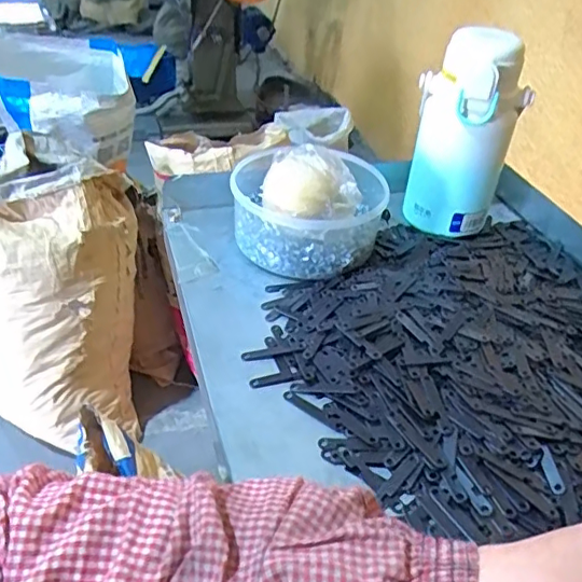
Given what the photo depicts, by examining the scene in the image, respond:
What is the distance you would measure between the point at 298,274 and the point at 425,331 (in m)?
0.14

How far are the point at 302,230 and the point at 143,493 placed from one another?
0.30 meters

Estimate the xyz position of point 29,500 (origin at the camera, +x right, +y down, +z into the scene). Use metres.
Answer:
(-0.122, 0.098, 0.279)

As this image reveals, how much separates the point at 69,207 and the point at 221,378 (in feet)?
2.88

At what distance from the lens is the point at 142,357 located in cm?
165.0

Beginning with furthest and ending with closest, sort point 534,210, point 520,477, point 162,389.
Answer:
point 162,389
point 534,210
point 520,477

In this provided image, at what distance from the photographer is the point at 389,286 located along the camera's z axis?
538 mm

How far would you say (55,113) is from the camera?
4.780ft

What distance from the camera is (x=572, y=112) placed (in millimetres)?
1629

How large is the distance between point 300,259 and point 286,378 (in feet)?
0.45

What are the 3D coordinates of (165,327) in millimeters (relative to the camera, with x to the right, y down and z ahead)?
(-336, 97, 1609)

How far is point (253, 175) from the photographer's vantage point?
1.973ft

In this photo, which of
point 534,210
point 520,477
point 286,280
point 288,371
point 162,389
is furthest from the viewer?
point 162,389

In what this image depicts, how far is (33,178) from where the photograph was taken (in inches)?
44.60

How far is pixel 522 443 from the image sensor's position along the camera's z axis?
15.65 inches

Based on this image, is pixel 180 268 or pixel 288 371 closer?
pixel 288 371

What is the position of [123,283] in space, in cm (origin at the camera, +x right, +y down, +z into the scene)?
(-37.2, -1.5, 133.3)

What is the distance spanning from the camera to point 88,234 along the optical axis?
47.18 inches

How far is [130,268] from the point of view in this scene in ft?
4.42

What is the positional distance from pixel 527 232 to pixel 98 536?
1.833 feet

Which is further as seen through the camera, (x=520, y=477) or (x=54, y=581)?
(x=520, y=477)

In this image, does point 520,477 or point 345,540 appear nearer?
point 345,540

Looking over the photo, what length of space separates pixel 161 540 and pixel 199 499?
0.03 m
